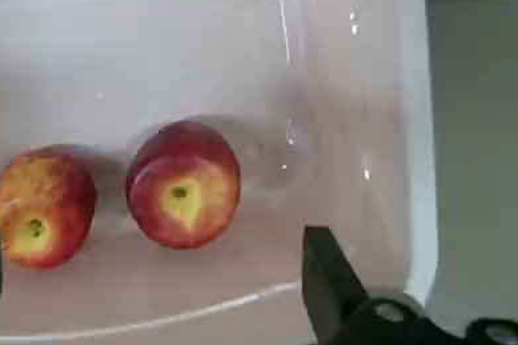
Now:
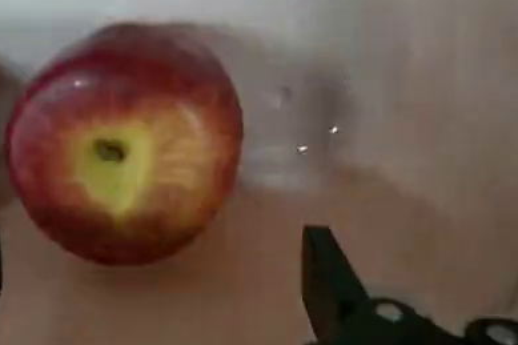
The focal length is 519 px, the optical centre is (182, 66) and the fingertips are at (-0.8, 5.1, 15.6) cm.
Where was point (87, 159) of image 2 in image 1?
[169, 198]
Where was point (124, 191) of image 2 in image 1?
[189, 211]
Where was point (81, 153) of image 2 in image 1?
[166, 196]
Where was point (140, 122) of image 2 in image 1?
[192, 177]
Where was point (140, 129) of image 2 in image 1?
[193, 180]
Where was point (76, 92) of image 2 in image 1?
[160, 167]
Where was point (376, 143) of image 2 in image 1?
[310, 170]
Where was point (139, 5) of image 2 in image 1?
[173, 110]
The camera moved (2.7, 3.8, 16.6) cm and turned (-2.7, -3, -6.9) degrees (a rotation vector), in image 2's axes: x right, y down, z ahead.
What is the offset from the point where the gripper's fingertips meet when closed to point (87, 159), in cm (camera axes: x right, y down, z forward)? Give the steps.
Same point in image 1: (169, 198)
Lens distortion: small
Corrected for the turn = (169, 198) rotated by (2.7, 3, 6.9) degrees = (182, 171)
Shift in x = 182 - 87 = 95 px
Pixels from centre = 182 - 182 = 0 px
Depth = (focal length · move right - pixels from centre · move ahead) / shift = (519 · 2.7 - 0 · 16.6) / 95 = (1401.3 - 0) / 95 = 1401.3 / 95 = 14.8 cm
Right of the camera = (x - centre x) · depth / focal length = (87 - 182) · 14.8 / 519 = -2.7 cm
Down from the camera = (y - centre y) · depth / focal length = (159 - 66) · 14.8 / 519 = 2.7 cm
Offset = (right, down, depth) - fingertips = (-2.7, 2.7, 14.8) - (-0.8, 5.1, 15.6) = (-1.9, -2.4, -0.8) cm
Would closing now pinch that exact spot? no
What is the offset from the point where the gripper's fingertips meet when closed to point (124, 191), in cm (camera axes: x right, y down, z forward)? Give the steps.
Same point in image 1: (189, 211)
Lens distortion: small
Corrected for the turn = (189, 211) rotated by (2.7, 3, 6.9) degrees = (200, 187)
Shift in x = 200 - 124 = 76 px
Pixels from centre = 200 - 182 = 18 px
Depth = (focal length · move right - pixels from centre · move ahead) / shift = (519 · 2.7 - 18 · 16.6) / 76 = (1401.3 - 298.8) / 76 = 1102.5 / 76 = 14.5 cm
Right of the camera = (x - centre x) · depth / focal length = (124 - 182) · 14.5 / 519 = -1.6 cm
Down from the camera = (y - centre y) · depth / focal length = (191 - 66) · 14.5 / 519 = 3.5 cm
Offset = (right, down, depth) - fingertips = (-1.6, 3.5, 14.5) - (-0.8, 5.1, 15.6) = (-0.8, -1.6, -1.1) cm
Would closing now pinch that exact spot? maybe
